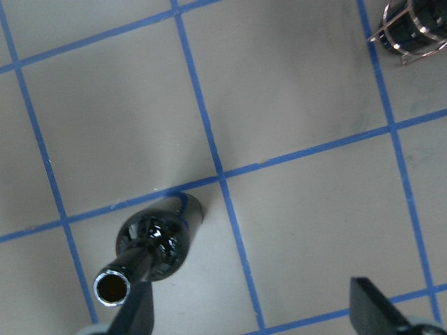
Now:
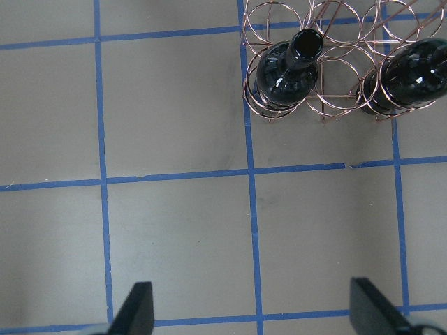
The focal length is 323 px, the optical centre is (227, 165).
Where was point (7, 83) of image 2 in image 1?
[83, 88]
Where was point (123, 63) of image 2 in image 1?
[213, 33]
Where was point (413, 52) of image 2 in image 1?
out of view
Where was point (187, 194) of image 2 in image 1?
[321, 170]
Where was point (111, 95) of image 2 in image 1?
[207, 75]
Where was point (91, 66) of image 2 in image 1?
[176, 45]
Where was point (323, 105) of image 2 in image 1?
out of view
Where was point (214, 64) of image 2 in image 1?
[322, 8]
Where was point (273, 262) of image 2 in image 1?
[437, 227]
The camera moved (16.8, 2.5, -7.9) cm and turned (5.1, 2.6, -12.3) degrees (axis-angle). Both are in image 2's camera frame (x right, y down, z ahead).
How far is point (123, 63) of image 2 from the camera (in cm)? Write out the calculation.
Same point in image 1: (213, 33)
Lens distortion: small
Corrected for the turn = (213, 33) rotated by (-5.1, -2.6, 12.3) degrees = (224, 64)
Parallax in x = 224 - 123 = 101 px
Pixels from centre = 224 - 227 = -3 px
Depth = (focal length · move right - pixels from centre · move ahead) / parallax = (323 · 16.8 - (-3) · (-7.9)) / 101 = (5426.4 - 23.7) / 101 = 5402.7 / 101 = 53.5 cm
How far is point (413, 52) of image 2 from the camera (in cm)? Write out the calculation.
Same point in image 1: out of view, so can't triangulate
Estimated depth ≈ 37.1 cm
